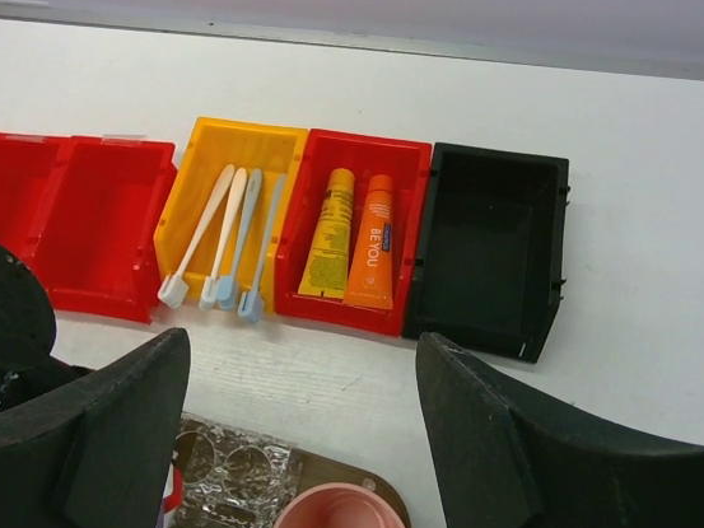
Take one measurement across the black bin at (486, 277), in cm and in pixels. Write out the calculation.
True span ≈ 11.7 cm
Edges: (420, 239), (560, 262)
Span in pixels = √((560 - 420)² + (262 - 239)²) = 142 px
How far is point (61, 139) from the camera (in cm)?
53.2
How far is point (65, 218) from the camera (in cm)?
52.3
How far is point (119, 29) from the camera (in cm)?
69.0
